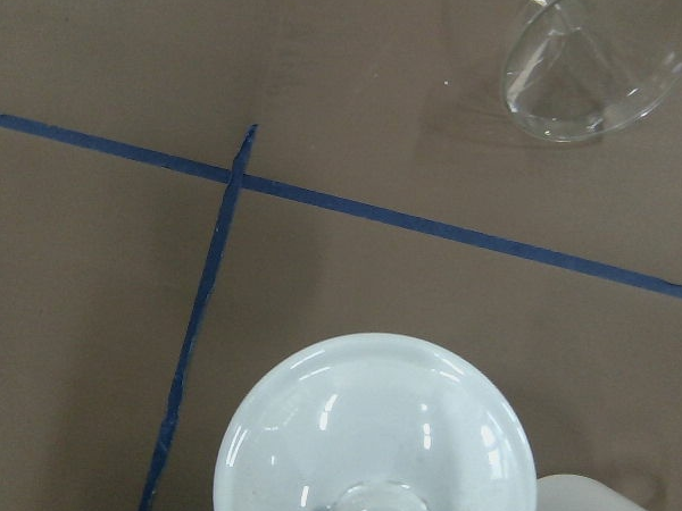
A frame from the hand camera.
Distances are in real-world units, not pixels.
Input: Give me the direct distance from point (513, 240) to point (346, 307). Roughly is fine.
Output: It's about 12 cm.
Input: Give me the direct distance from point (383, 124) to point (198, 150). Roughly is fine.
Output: It's about 13 cm.
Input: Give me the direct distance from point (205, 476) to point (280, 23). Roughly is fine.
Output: It's about 31 cm.
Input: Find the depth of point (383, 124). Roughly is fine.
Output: Its depth is about 36 cm.
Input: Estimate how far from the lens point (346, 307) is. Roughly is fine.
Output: Close to 35 cm.
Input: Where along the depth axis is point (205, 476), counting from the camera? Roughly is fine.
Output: 34 cm or so.
